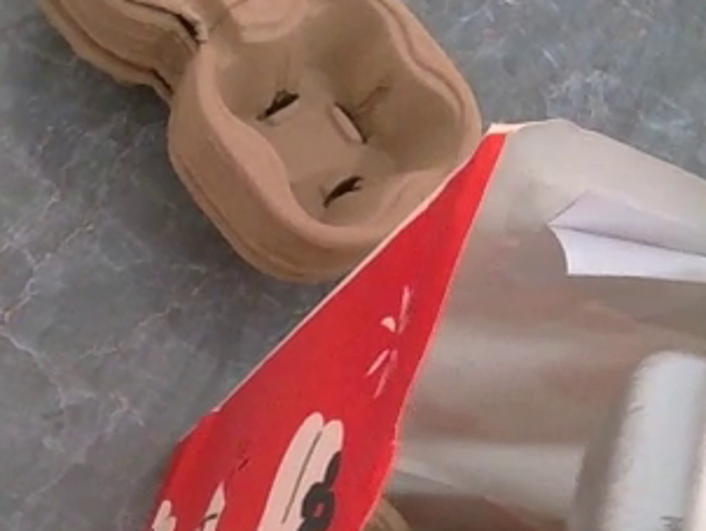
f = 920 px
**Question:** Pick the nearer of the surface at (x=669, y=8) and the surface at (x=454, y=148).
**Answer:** the surface at (x=454, y=148)

